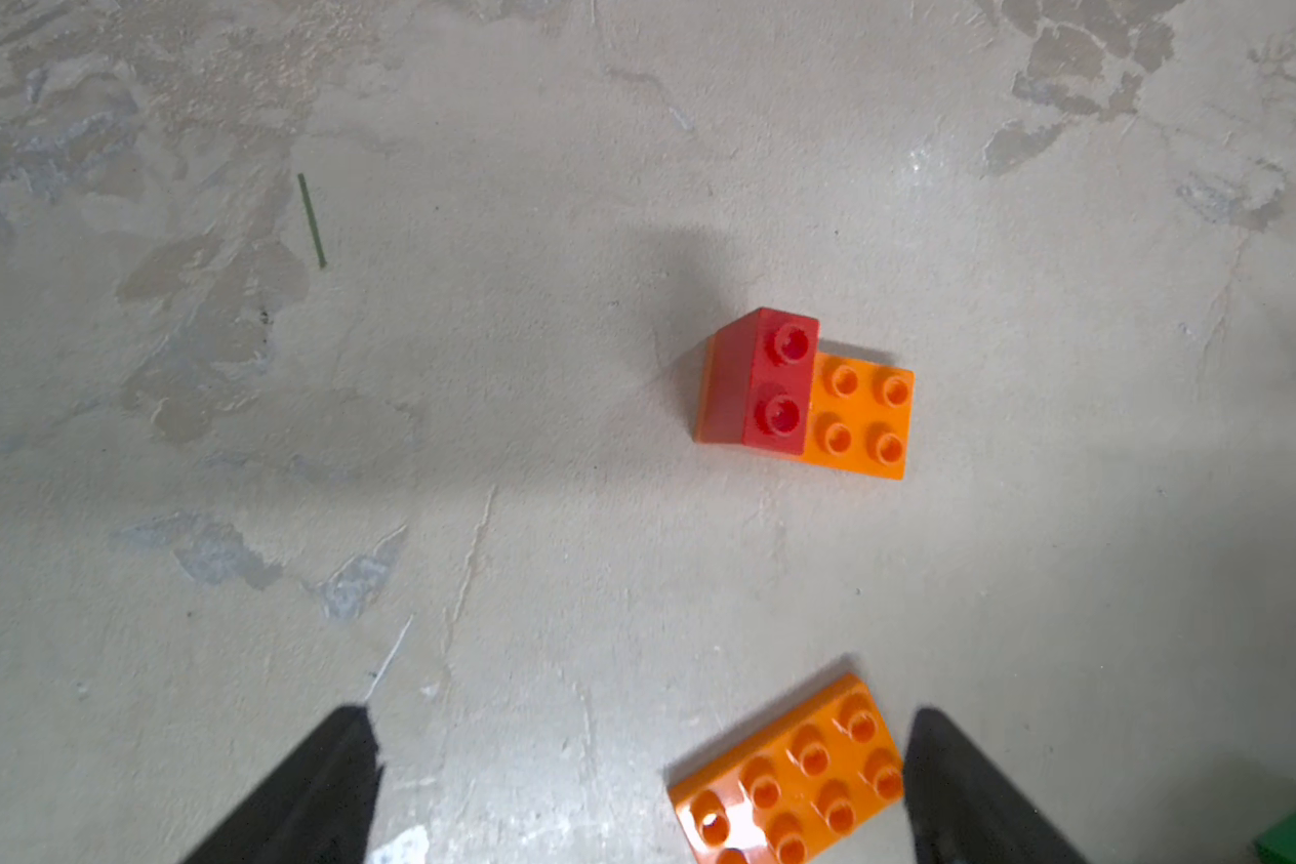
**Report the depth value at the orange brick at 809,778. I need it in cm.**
19.0 cm

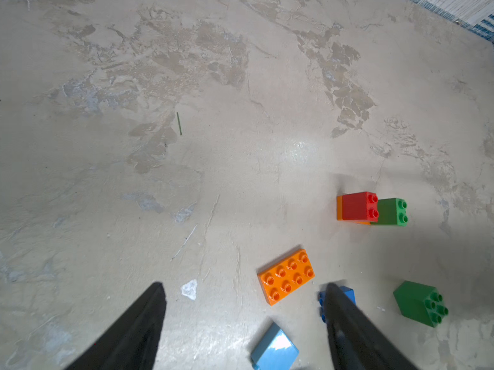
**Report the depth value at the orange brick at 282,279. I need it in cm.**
23.5 cm

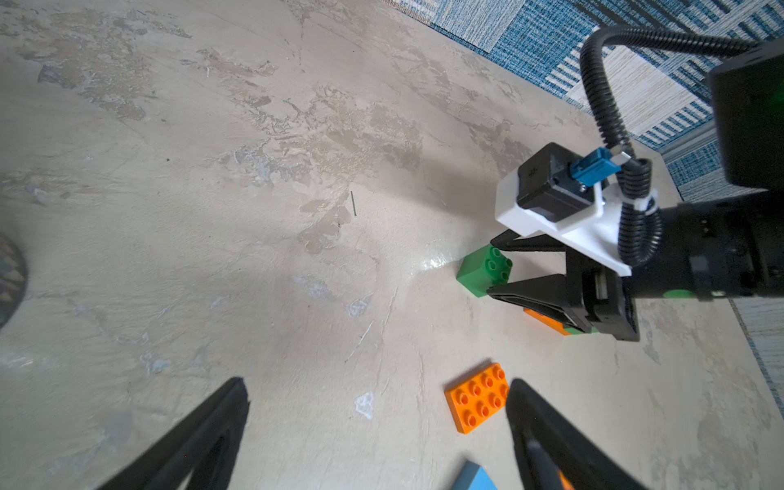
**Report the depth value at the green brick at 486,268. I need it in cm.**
26.1 cm

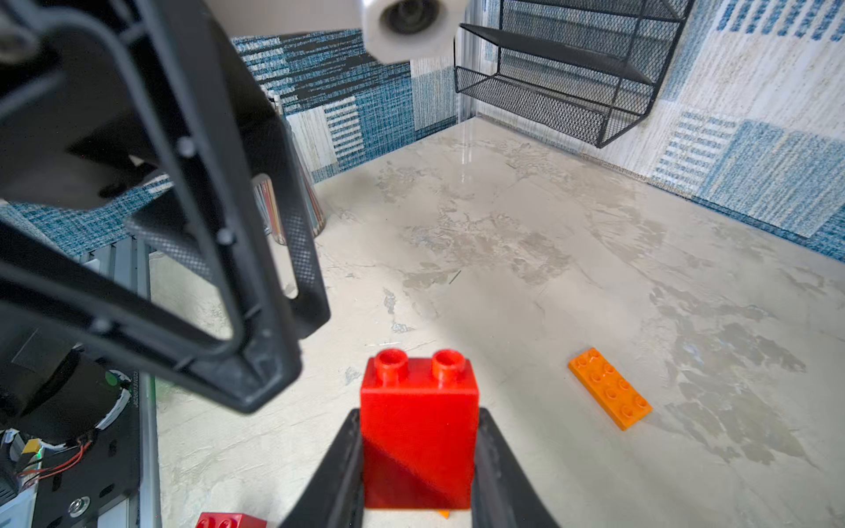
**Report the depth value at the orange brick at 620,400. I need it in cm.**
26.5 cm

